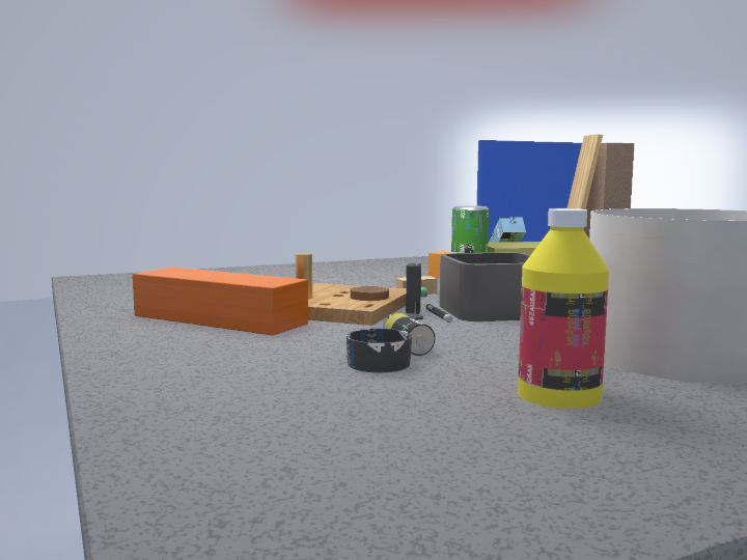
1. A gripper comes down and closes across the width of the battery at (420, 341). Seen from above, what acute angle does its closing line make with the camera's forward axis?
68 deg
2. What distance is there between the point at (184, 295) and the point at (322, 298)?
18 centimetres
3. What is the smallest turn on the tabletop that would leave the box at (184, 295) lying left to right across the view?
29 deg
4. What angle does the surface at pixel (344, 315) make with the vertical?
0 deg
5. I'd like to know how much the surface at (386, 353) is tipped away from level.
88 deg
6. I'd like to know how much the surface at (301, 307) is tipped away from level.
90 deg
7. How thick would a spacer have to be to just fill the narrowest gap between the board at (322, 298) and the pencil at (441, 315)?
3 centimetres
